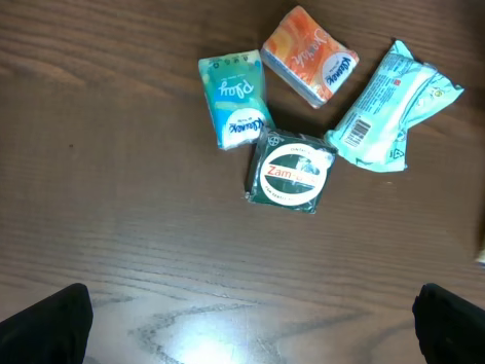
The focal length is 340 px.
Input: In the camera image, the teal packet at (409, 92) is present on which side of the orange pack: left or right?
Output: right
Input: Would lifting the teal packet at (409, 92) straight up in the picture leave it on the left side of the image?
Output: no
